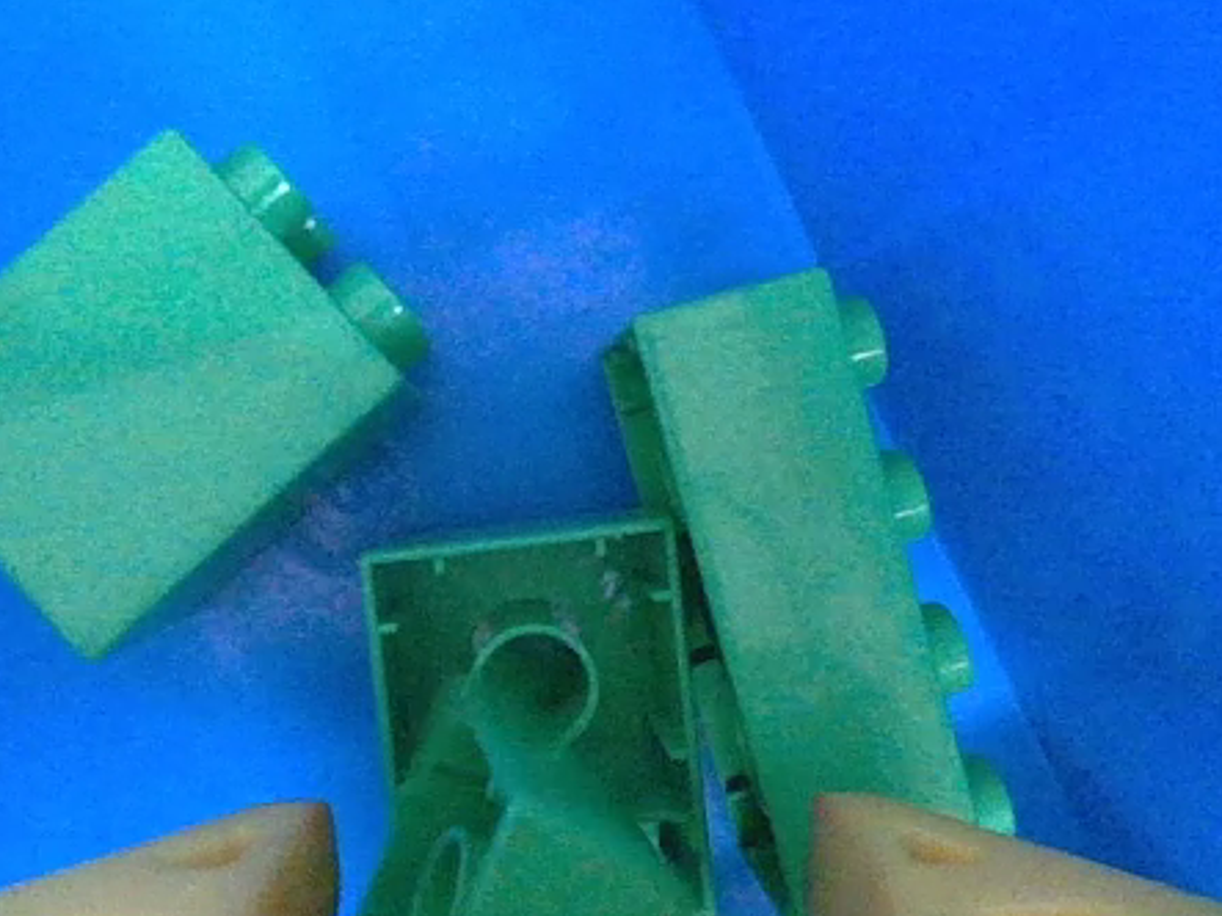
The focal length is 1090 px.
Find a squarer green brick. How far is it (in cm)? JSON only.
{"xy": [125, 423], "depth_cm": 9.8}
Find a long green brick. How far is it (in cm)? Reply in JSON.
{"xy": [801, 561], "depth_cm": 10.0}
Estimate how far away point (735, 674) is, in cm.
10.0
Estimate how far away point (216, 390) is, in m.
0.10
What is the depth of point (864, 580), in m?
0.10
